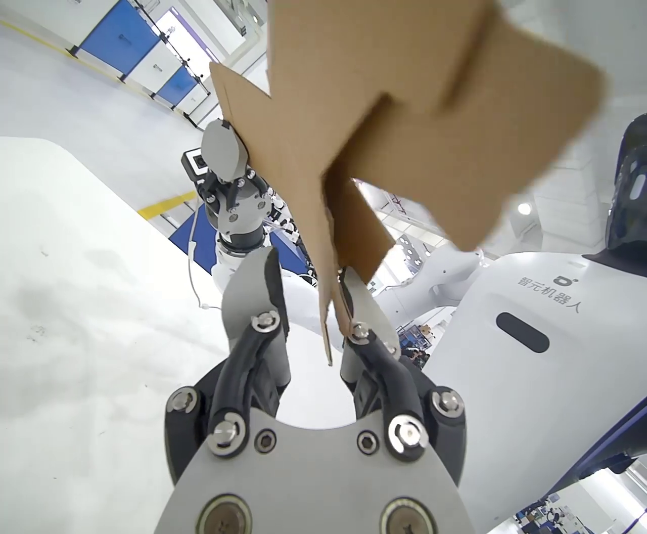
**Question:** Depth of point (154, 156) minus depth of point (483, 416), in feet? Answer in JSON.
**Answer:** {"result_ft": 8.7}

**Question:** Depth of point (232, 25) minus depth of point (427, 293), in feet? Answer in JSON.
**Answer:** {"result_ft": 14.7}

**Question:** Depth of point (77, 63) minus depth of point (436, 442), in feet? Answer in JSON.
**Answer:** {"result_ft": 8.7}

**Question:** What's the depth to point (105, 26), in feet? Answer in JSON.
**Answer:** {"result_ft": 9.1}

**Question:** How far is it from point (77, 63) over to point (436, 442), in feet? Answer in JSON.
**Answer:** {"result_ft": 16.1}

